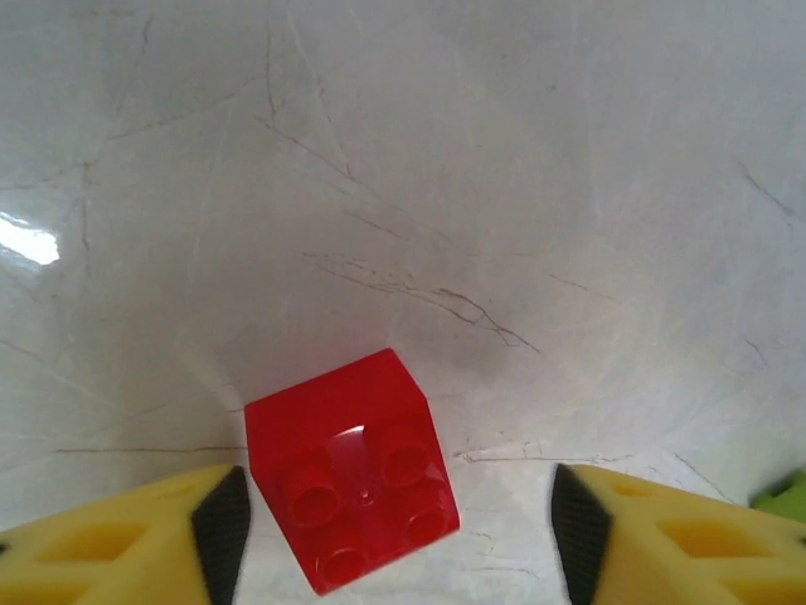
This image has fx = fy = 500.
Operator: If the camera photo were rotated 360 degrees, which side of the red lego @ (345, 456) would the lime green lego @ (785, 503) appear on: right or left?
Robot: Right
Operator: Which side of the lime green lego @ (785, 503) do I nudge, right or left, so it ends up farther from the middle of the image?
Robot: Left
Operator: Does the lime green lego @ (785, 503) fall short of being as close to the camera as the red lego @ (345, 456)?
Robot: Yes
